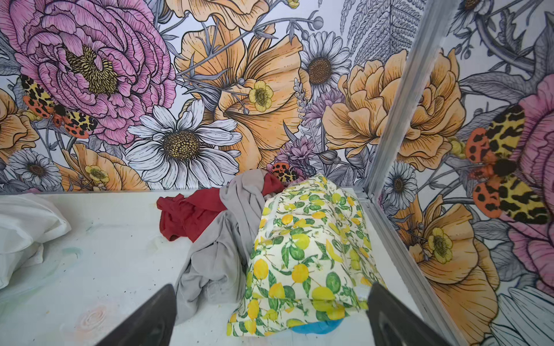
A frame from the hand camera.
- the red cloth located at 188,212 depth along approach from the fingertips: 12.8 inches
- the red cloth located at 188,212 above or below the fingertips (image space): Above
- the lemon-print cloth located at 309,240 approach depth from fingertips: 5.6 inches
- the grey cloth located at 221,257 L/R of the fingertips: Left
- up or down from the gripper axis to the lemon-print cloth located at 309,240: Down
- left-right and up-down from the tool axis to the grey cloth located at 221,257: 3.0 inches left; 6.0 inches down
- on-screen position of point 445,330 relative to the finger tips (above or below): Below
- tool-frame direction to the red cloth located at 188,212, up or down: Down
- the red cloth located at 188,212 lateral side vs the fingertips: Left
